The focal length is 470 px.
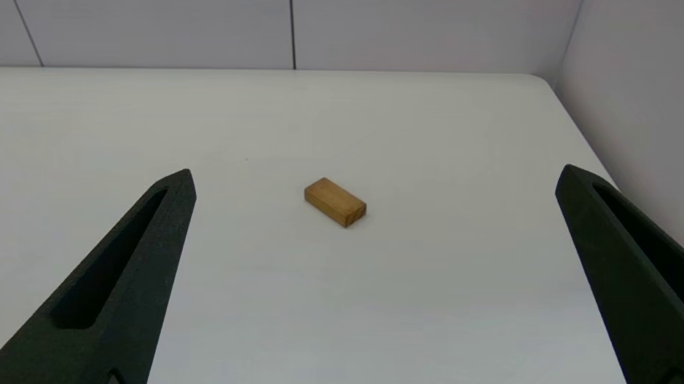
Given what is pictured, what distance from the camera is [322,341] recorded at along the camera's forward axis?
340 mm

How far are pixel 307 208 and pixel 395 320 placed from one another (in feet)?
0.493

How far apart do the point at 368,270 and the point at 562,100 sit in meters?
0.465

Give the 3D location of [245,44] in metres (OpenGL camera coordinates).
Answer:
(-0.140, 0.213, -0.682)

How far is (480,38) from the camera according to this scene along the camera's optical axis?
2.216 ft

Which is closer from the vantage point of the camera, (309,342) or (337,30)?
(309,342)

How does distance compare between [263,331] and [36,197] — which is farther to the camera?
[36,197]

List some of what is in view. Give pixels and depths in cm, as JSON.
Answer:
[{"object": "rectangular block", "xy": [336, 202], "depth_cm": 44.1}]

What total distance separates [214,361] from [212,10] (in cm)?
50.2

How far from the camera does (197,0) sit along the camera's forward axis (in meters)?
0.643

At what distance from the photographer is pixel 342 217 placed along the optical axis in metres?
0.432

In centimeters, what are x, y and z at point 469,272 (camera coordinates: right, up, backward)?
(10.6, -6.7, -39.4)

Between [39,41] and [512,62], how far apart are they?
69.4 cm

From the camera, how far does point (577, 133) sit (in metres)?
0.572

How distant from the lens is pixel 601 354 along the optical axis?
1.097 ft

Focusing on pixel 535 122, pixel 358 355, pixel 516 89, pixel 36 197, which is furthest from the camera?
pixel 516 89

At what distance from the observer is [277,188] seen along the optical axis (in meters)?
0.483

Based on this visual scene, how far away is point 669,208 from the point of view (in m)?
0.457
